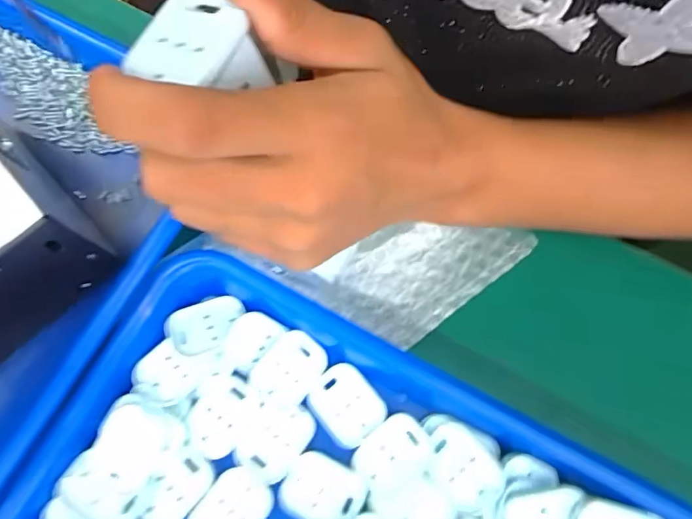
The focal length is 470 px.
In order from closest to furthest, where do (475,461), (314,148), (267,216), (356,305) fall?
(314,148), (267,216), (475,461), (356,305)

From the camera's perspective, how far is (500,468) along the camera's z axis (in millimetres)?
224

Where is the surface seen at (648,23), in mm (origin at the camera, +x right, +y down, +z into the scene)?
(100, -78, 155)

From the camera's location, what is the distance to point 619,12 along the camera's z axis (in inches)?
6.16

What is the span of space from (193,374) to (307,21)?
177 mm

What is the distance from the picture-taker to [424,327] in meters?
0.260

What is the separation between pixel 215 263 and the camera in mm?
251

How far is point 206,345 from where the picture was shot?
244mm

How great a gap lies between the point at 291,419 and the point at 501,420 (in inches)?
4.20

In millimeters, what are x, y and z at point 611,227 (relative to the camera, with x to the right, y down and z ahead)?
(142, -17, 250)

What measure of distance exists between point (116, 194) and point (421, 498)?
0.235 metres

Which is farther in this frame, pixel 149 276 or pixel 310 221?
pixel 149 276

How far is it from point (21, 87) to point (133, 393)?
209mm

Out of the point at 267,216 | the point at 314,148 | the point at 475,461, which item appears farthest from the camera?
the point at 475,461

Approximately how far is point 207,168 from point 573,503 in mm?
214

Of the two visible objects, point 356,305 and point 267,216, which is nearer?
point 267,216

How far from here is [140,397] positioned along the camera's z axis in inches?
9.15

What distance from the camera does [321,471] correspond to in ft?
0.777

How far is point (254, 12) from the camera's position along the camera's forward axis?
5.32 inches

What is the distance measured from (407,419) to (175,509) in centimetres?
12.2

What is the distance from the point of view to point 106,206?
0.270 m

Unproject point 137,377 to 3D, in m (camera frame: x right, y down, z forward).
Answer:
(-0.105, 0.059, 0.235)
